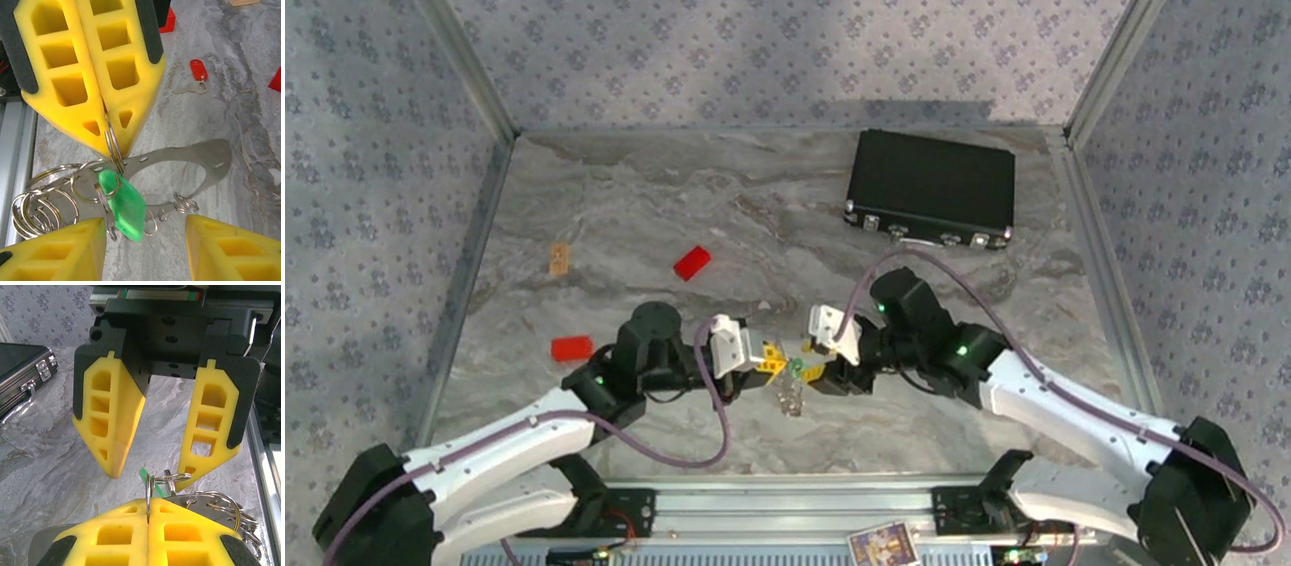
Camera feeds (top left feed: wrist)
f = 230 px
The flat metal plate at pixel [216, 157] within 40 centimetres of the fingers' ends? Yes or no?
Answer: Yes
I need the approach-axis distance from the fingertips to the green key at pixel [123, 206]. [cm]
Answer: 1.3
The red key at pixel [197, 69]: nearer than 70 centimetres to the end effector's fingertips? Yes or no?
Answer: Yes
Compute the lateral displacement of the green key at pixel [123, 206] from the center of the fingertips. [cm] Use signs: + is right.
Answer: -1.0
